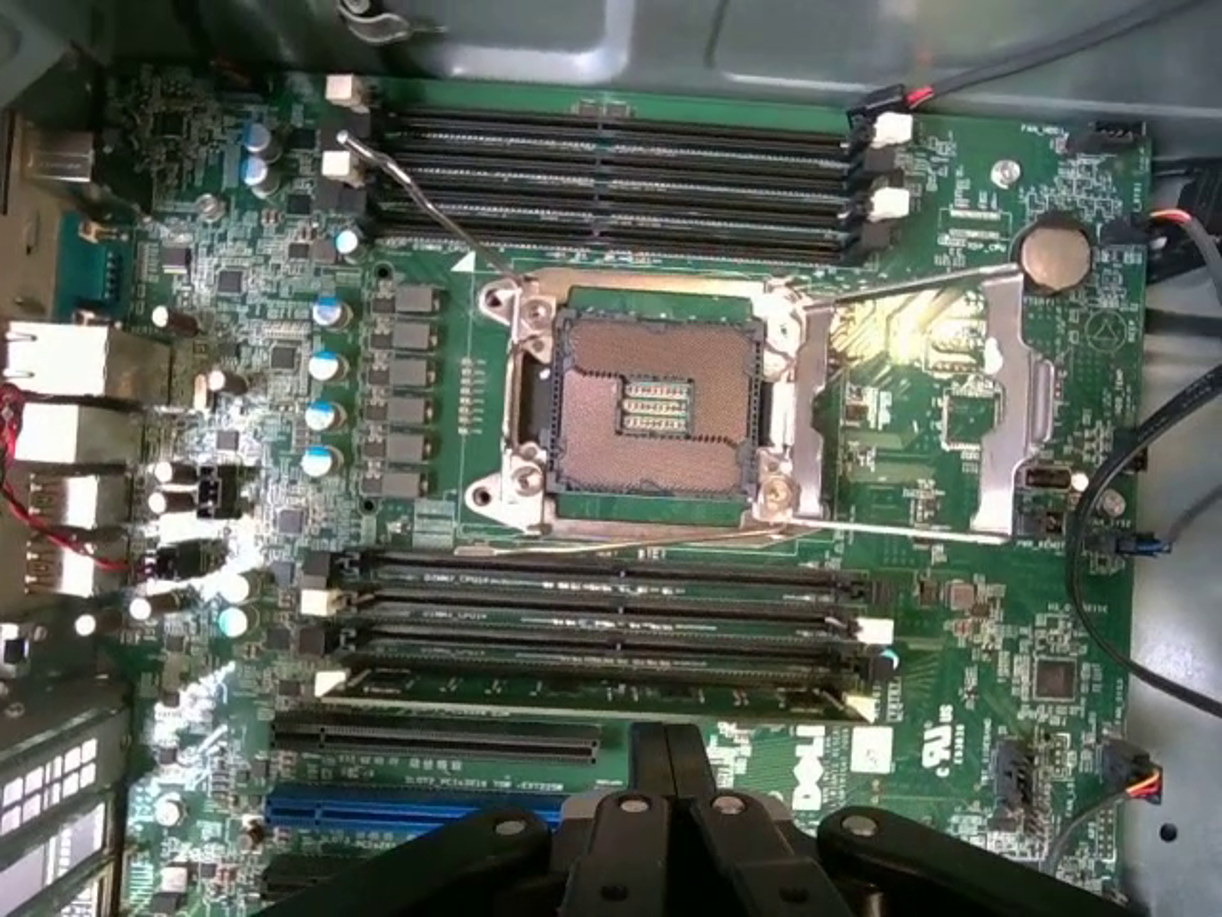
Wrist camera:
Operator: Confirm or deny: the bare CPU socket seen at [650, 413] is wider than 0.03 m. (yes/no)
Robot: Yes
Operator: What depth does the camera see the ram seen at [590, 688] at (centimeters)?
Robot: 20 cm
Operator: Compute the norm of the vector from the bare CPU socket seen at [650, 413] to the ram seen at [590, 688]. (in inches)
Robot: 3 in
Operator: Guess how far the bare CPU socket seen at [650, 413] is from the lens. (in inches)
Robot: 9 in
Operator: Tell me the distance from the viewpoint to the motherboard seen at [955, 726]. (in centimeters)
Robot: 22 cm
